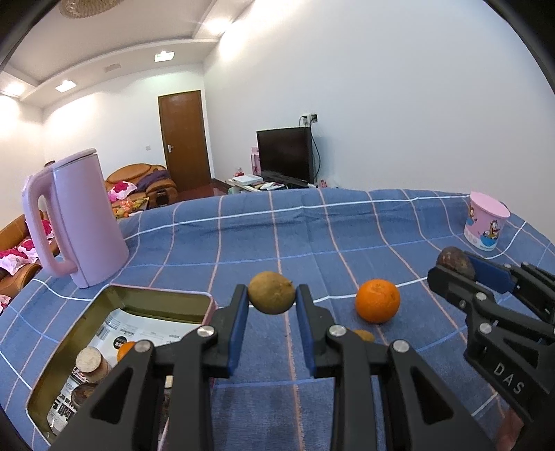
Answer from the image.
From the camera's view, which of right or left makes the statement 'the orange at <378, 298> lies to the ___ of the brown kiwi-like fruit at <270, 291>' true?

right

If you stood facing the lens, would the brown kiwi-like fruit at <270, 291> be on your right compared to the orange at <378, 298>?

yes

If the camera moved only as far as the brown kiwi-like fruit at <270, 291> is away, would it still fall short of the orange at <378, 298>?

yes

